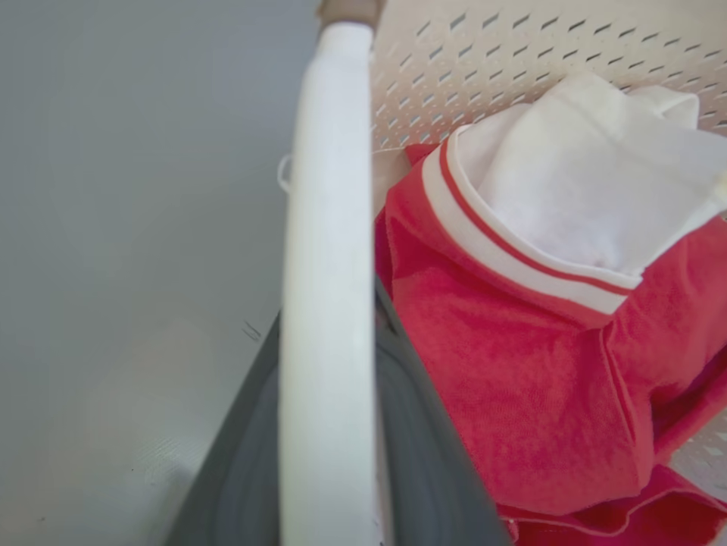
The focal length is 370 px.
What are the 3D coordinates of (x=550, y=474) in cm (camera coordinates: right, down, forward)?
(5.9, 6.4, 12.3)

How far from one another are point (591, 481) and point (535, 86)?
144 mm

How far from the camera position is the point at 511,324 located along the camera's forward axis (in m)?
0.137

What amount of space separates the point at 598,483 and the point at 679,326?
0.056 m

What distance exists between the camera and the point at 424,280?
0.139 metres

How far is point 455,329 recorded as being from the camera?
0.134 m

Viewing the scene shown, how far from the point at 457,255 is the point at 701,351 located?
92 mm

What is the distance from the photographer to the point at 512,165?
131mm

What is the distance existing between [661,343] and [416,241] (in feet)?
0.277

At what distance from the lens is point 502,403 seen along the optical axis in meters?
0.122

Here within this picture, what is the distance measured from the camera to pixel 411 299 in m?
0.137

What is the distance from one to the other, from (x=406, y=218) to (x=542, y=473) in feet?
0.310

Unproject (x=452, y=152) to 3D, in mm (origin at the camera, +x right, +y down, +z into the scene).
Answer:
(30, -41, 128)

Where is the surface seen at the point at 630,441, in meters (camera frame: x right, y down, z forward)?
(0.079, 0.050, 0.116)

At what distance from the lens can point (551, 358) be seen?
0.128 meters

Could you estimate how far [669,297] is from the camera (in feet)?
0.413

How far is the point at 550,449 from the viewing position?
4.85 inches
